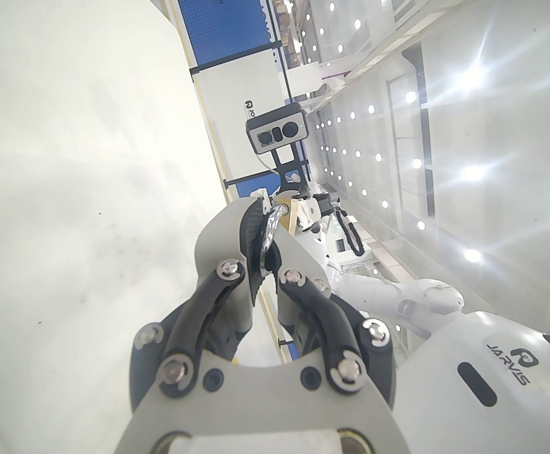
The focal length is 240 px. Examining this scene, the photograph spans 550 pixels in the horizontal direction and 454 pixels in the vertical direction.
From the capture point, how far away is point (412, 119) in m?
4.775

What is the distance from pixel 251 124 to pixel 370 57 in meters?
5.968

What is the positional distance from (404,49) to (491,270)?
4523 mm

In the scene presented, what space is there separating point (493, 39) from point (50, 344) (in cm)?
504.4

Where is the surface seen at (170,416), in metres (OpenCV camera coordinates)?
(-0.024, 0.043, 0.052)

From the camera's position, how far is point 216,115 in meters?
2.830

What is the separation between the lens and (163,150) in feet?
1.315

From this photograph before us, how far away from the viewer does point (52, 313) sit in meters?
0.167

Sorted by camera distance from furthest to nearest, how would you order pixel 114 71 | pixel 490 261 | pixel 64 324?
pixel 490 261
pixel 114 71
pixel 64 324

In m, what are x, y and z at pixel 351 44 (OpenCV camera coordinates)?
(1.815, -4.306, 5.231)

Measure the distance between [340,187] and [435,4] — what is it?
5260 millimetres

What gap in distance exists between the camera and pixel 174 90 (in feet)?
1.652

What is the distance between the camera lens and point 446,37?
11.595 ft

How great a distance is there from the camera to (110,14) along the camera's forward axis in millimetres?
305

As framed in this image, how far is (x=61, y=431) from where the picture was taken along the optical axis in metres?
0.152

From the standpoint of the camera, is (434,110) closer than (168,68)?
No

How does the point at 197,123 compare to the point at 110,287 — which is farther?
the point at 197,123

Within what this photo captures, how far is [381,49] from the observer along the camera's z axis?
14.332 feet

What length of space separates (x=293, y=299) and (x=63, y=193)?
23.0 centimetres

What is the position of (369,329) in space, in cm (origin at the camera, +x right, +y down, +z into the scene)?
(3.1, 3.3, 7.7)

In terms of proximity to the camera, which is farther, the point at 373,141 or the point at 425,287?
the point at 373,141

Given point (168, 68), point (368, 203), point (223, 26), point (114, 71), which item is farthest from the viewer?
point (368, 203)

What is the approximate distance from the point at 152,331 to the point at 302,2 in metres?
8.245
